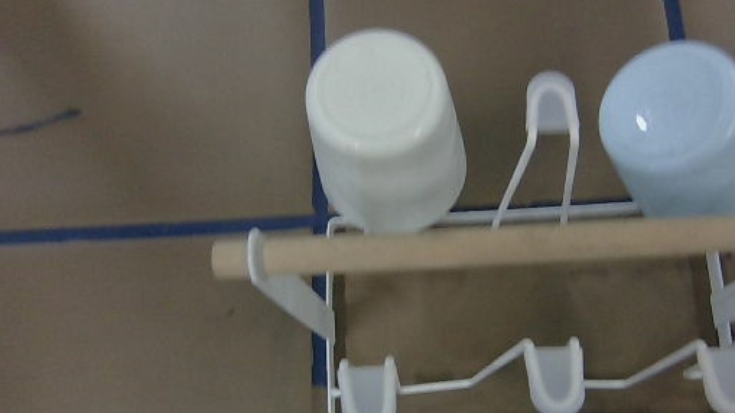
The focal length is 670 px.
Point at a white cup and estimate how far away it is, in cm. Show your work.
Pixel: (384, 130)
Opposite edges: (314, 147), (456, 115)
Apparent span = √((456 - 314)² + (147 - 115)²) = 146 px
True span ≈ 6.0 cm
Depth = focal length × true span / apparent span = 670 × 6.0 / 146 = 27.5 cm
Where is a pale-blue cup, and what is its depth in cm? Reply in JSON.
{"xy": [698, 146], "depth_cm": 26.1}
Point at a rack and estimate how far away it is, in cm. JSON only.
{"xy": [553, 384], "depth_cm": 23.6}
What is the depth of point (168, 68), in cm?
45.6
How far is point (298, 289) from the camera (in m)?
0.300
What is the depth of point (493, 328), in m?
0.402
